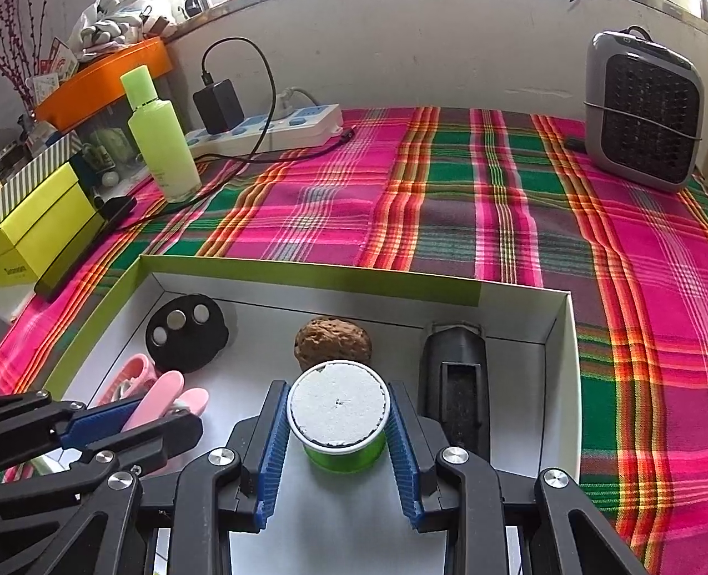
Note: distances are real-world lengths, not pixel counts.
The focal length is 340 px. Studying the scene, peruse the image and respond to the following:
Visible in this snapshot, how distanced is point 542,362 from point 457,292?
51 mm

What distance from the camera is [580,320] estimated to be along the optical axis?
5.66 inches

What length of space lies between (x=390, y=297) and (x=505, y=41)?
0.439 m

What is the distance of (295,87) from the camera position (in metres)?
0.482

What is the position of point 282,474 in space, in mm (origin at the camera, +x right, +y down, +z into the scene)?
(-28, 75, 120)

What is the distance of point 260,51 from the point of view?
429 mm

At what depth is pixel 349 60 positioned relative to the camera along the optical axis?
0.431 metres

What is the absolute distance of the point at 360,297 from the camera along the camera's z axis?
15.4 cm

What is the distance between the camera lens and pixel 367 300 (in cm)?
15.4

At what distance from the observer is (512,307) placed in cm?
12.9

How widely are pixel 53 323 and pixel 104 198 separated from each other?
0.298 metres

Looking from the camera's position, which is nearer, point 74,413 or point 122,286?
point 74,413

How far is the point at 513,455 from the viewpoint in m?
0.109

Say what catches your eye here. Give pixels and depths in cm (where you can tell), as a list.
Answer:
- brown walnut (332,342): 12.8 cm
- black round disc (187,331): 15.8 cm
- orange tray (109,78): 34.1 cm
- yellow box (36,228)
- grey heater (644,111)

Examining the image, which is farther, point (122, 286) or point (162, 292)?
point (162, 292)

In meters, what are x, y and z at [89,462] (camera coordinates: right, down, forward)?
(-0.093, 0.061, 0.082)

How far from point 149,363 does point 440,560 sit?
0.160 meters

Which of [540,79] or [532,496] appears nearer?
[532,496]
